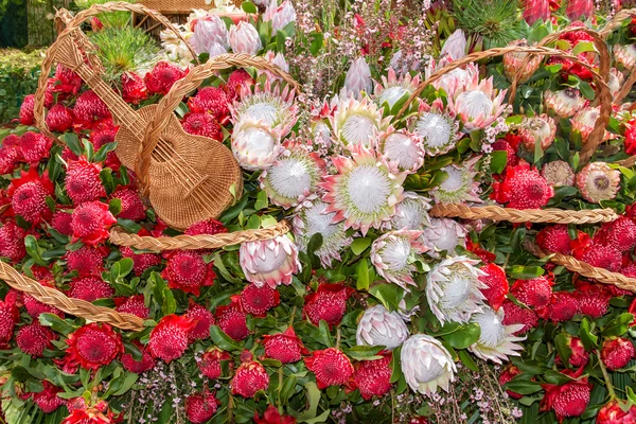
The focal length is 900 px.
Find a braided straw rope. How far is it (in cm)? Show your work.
Location: (524, 214)
Edges: (428, 212), (617, 216)
Size in the image = √((617 − 428)² + (216 − 212)²) = 189 px
True size ≈ 44.3 cm
Depth = focal length × true size / size in the image = 900 × 44.3 / 189 = 211.0 cm
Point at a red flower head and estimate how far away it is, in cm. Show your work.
Location: (523, 188)
Edges: (493, 186), (553, 190)
Size in the image = √((553 − 493)² + (190 − 186)²) = 60 px
True size ≈ 14.6 cm
Depth = focal length × true size / size in the image = 900 × 14.6 / 60 = 219.0 cm
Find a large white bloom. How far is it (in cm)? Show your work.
Location: (455, 289)
Edges: (451, 321), (459, 257)
Size in the image = √((459 − 451)² + (321 − 257)²) = 64 px
True size ≈ 15.0 cm
Depth = focal length × true size / size in the image = 900 × 15.0 / 64 = 210.9 cm
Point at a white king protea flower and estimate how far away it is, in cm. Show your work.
Location: (363, 190)
Edges: (358, 144), (366, 233)
Size in the image = √((366 − 358)² + (233 − 144)²) = 89 px
True size ≈ 20.6 cm
Depth = focal length × true size / size in the image = 900 × 20.6 / 89 = 208.3 cm
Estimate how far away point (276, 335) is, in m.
2.079
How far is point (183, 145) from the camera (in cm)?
224.3
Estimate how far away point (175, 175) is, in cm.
222.0
